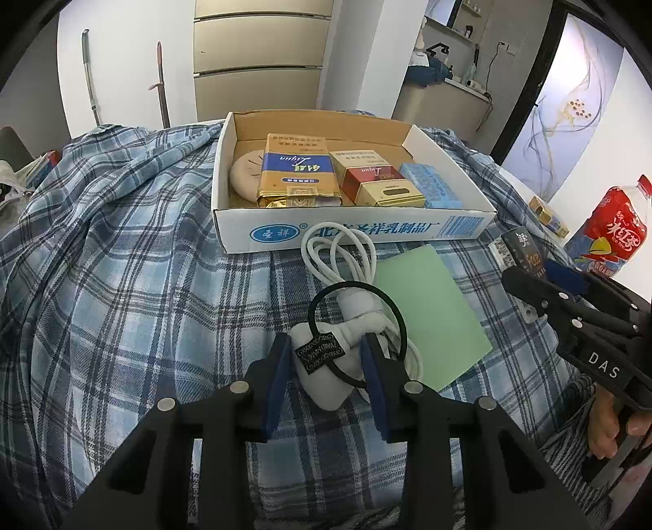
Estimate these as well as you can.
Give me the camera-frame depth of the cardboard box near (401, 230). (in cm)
18.1 centimetres

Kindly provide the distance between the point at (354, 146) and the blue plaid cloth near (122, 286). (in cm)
28.7 centimetres

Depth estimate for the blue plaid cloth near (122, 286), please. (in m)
0.132 metres

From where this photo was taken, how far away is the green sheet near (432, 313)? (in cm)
15.5 centimetres

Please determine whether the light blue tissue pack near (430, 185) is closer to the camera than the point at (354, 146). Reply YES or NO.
YES

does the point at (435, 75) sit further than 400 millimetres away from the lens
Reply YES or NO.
YES

